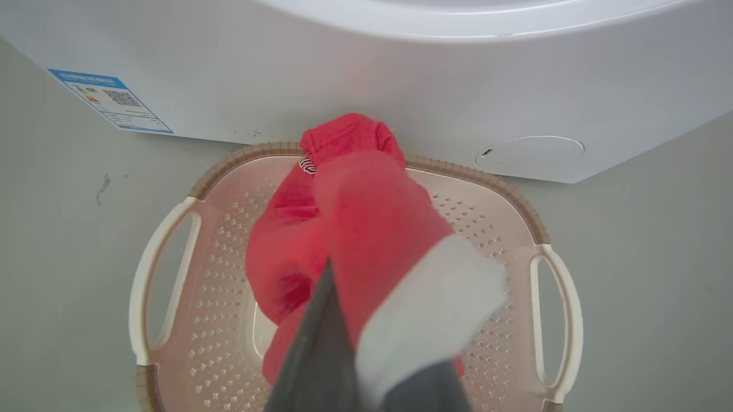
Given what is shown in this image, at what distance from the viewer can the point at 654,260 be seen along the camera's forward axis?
0.435 meters

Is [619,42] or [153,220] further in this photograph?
[153,220]

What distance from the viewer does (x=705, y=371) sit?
15.30 inches

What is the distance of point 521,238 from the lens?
274 millimetres

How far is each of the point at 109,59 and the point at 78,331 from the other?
29.4 cm

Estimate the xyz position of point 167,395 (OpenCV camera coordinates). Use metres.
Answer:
(-0.135, 0.129, 0.206)

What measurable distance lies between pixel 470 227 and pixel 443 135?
103 mm

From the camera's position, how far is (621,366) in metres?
0.387

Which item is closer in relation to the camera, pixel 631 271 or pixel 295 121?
pixel 295 121

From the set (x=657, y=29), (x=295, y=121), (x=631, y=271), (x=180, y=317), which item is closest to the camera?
(x=657, y=29)

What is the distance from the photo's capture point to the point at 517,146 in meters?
0.326

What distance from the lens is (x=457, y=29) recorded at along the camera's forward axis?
0.201m

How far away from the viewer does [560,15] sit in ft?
0.603

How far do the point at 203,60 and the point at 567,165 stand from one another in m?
0.405

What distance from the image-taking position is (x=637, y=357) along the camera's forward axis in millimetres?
391

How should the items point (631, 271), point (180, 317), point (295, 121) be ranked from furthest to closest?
point (631, 271), point (295, 121), point (180, 317)

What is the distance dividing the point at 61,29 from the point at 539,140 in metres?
0.442

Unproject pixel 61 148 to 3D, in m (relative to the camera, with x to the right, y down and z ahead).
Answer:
(-0.404, -0.077, 0.391)

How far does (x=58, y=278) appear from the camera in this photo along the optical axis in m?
0.346

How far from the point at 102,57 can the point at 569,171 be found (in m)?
0.512

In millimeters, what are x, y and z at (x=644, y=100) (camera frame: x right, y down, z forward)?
(231, -87, 233)

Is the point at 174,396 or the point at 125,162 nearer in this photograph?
the point at 174,396

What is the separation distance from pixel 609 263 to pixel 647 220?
11.1 centimetres
